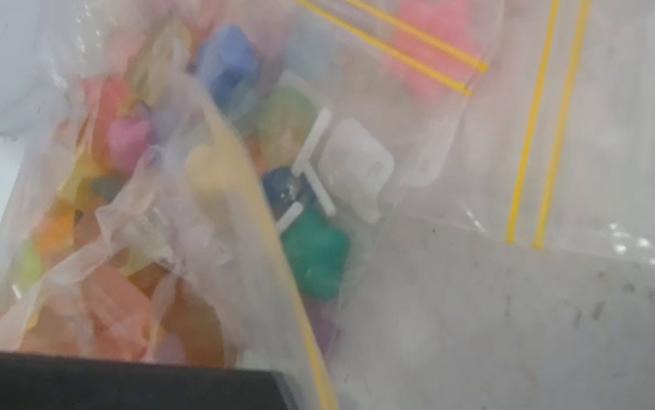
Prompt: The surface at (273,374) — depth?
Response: 10.6 cm.

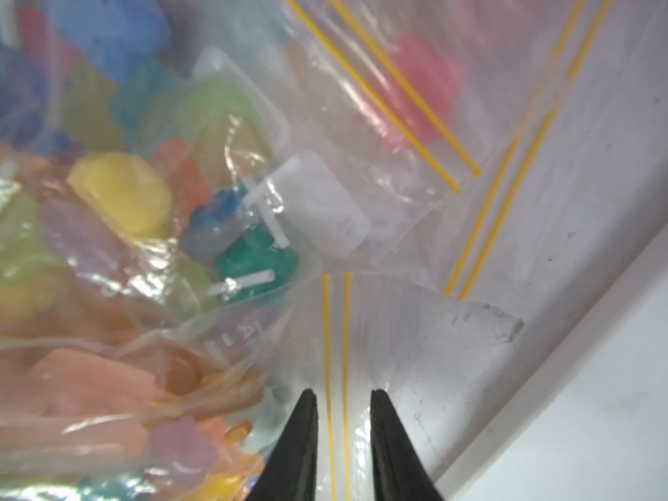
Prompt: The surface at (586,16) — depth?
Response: 6.1 cm.

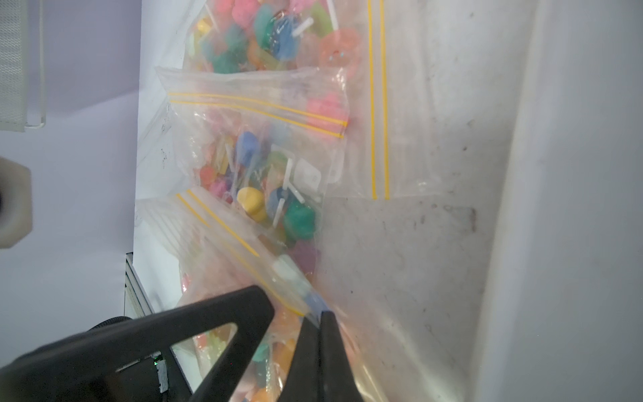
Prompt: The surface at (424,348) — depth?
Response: 9.8 cm.

